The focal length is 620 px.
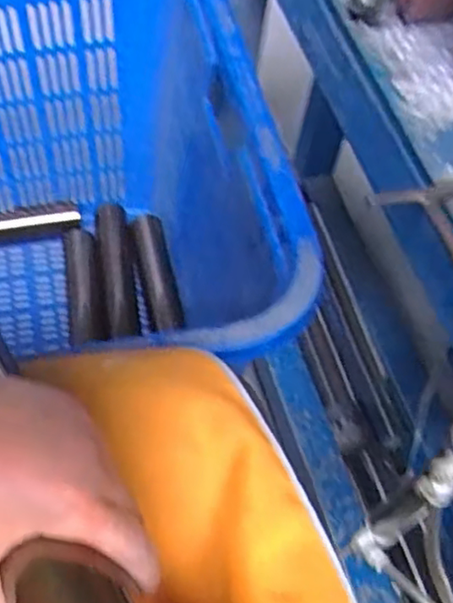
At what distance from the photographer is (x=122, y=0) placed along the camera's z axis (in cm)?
84.6

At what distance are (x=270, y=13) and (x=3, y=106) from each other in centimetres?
41.0

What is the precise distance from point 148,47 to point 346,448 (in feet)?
1.97

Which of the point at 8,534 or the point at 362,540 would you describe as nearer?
the point at 8,534

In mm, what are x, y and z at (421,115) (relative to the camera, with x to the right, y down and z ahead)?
(127, -114, 469)

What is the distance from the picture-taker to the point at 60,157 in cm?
98.8

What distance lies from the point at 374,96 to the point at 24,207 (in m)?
0.66

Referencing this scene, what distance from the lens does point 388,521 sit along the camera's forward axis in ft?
1.57

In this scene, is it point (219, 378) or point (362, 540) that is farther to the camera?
point (362, 540)

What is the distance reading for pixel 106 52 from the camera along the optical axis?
2.963ft

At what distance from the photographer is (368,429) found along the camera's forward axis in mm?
837

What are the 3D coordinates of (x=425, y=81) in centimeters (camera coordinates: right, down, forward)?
(13.3, -14.0, 48.9)

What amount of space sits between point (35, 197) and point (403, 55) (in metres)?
0.66

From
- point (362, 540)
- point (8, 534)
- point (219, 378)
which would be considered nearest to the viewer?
point (8, 534)

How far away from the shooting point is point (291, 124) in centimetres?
110.4

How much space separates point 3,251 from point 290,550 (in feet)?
2.68

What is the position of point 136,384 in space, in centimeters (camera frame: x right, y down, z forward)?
(-5.4, 5.3, 36.4)

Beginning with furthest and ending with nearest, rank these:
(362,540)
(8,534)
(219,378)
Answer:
(362,540), (219,378), (8,534)

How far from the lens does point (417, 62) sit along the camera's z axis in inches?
19.88

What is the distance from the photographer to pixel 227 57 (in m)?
0.70

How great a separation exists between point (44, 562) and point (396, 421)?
2.072 feet

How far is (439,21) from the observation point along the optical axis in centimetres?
53.6
